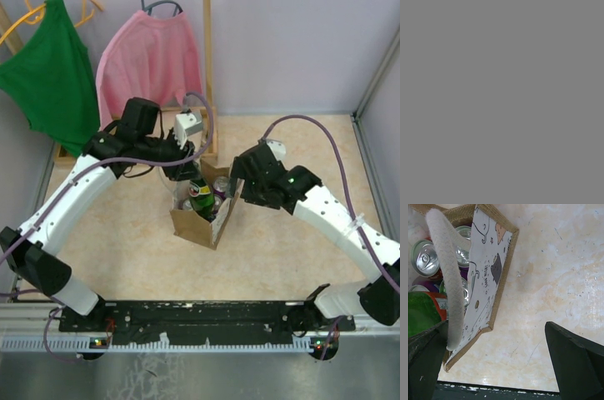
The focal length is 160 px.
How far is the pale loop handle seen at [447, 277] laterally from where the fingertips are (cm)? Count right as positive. -2.9
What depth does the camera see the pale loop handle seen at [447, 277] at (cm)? 9.6
